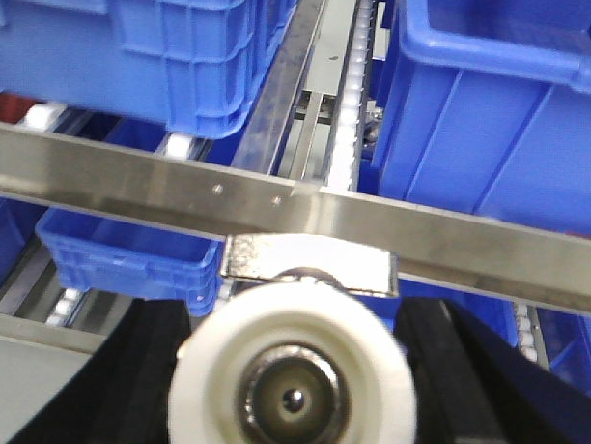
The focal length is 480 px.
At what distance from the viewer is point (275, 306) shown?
0.312 feet

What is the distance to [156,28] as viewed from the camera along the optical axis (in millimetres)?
401

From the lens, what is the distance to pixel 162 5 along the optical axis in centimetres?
38.1

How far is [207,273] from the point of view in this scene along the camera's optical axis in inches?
34.15

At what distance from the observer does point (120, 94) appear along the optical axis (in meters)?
0.46

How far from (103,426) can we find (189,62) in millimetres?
396

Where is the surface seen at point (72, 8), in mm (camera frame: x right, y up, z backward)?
(-180, 173, -382)

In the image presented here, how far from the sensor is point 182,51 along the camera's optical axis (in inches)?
16.39

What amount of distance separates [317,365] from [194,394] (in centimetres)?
2.4

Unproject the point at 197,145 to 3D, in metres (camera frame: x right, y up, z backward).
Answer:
(-0.104, 0.081, -0.503)

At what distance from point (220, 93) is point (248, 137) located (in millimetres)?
58

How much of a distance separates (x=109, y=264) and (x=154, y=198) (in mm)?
489

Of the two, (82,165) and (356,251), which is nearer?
(356,251)

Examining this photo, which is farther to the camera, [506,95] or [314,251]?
[506,95]

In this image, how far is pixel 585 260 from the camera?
44.2cm

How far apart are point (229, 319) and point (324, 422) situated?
2.6 cm

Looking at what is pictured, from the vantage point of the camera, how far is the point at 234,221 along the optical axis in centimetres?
45.7

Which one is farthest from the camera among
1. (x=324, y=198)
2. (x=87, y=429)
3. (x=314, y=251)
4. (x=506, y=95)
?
(x=324, y=198)

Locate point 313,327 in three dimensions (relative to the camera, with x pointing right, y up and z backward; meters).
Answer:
(0.004, -0.021, -0.096)

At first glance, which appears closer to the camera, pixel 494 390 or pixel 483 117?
pixel 494 390

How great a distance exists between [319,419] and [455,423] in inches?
1.01

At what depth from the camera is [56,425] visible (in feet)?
0.24

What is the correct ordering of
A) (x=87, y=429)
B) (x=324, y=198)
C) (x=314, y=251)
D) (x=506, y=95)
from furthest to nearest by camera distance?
(x=324, y=198) → (x=506, y=95) → (x=314, y=251) → (x=87, y=429)
